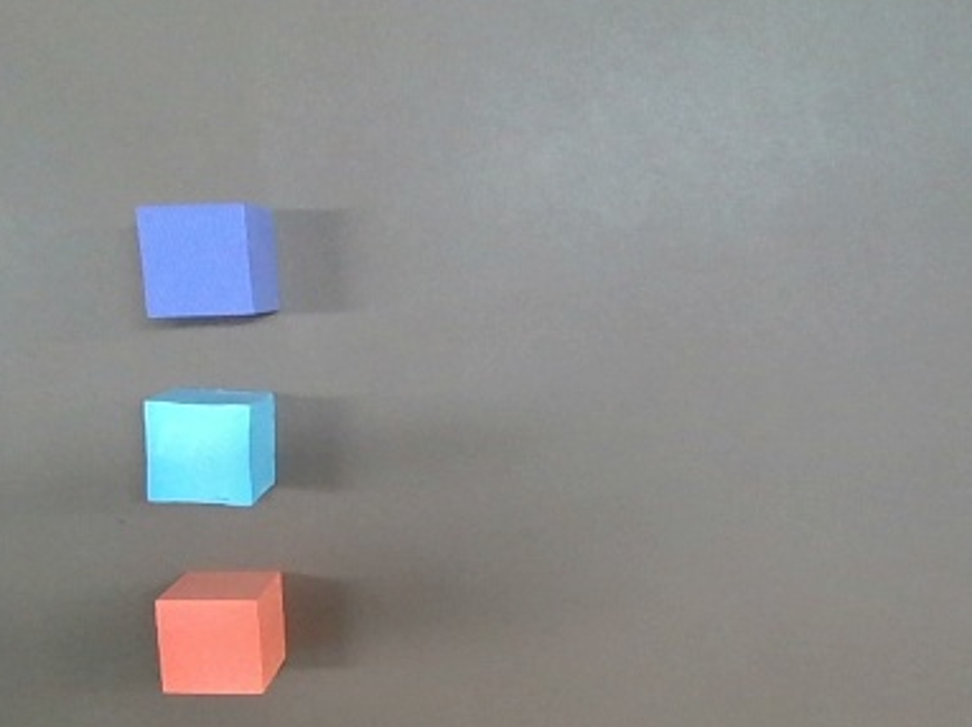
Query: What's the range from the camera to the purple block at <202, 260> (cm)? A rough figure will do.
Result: 54cm.
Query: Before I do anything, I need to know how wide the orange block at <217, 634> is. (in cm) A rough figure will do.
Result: 8cm.
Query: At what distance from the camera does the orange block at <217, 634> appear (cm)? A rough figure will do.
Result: 59cm.
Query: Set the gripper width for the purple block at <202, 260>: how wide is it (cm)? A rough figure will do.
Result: 7cm.
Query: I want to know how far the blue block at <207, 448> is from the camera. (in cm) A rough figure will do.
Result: 56cm.
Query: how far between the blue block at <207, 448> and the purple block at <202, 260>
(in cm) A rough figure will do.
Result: 10cm.
